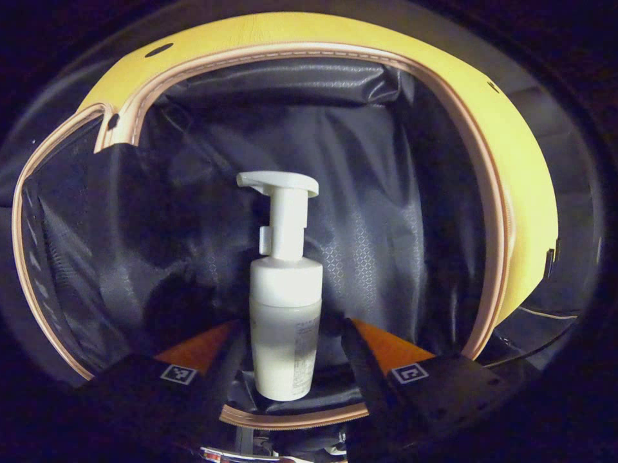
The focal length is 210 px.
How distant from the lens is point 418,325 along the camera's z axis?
15.0 cm

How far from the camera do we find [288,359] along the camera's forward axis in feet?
0.32

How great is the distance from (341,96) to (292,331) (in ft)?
0.65

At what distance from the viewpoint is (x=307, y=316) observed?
0.339ft

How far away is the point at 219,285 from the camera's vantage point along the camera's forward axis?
0.434 feet

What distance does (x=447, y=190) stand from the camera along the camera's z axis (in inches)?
5.20

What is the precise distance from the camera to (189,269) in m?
0.13

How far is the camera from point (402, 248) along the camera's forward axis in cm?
14.9

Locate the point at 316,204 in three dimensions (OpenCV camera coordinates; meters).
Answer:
(0.005, -0.021, 0.145)

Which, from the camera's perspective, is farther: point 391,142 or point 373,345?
point 391,142

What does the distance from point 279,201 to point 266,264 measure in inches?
1.51

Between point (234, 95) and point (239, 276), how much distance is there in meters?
0.16

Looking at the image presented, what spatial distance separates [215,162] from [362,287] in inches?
5.99

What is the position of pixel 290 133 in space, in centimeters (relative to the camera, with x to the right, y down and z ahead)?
(-1.3, -8.7, 14.6)

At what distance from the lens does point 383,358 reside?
0.08 meters

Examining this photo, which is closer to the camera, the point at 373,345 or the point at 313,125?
the point at 373,345
